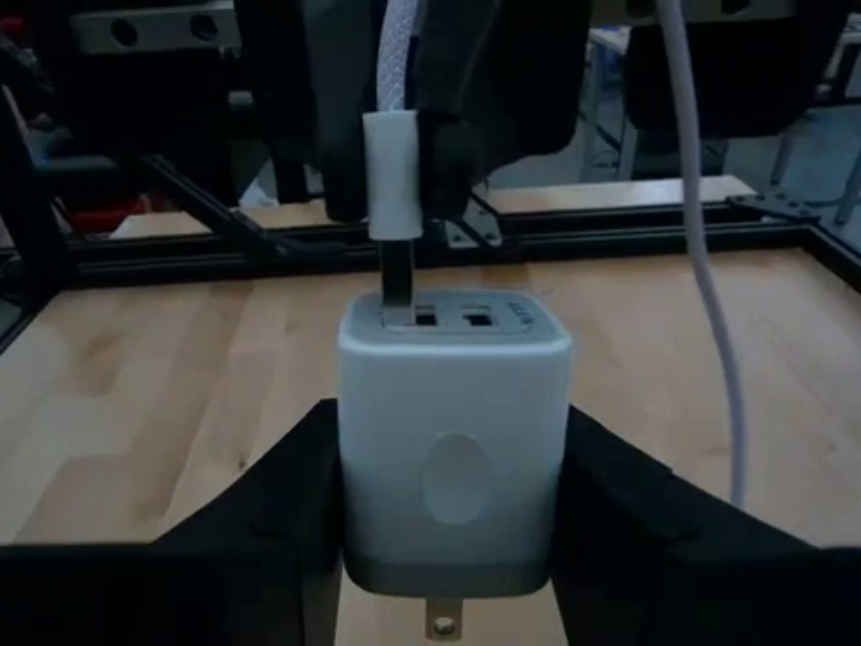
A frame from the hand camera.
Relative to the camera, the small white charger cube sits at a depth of 77 millimeters.
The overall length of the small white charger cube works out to 45 millimeters.
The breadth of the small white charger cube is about 31 millimeters.
